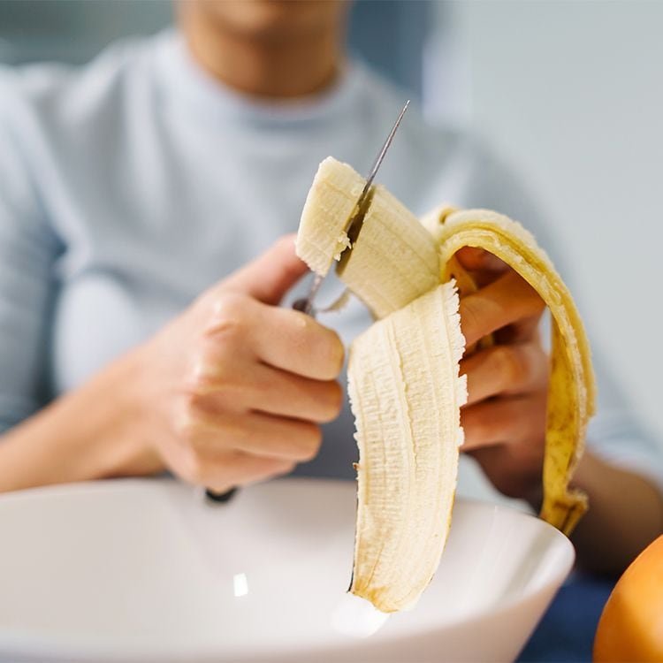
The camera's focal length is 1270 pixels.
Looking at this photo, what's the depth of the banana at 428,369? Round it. Roughly 0.48 meters
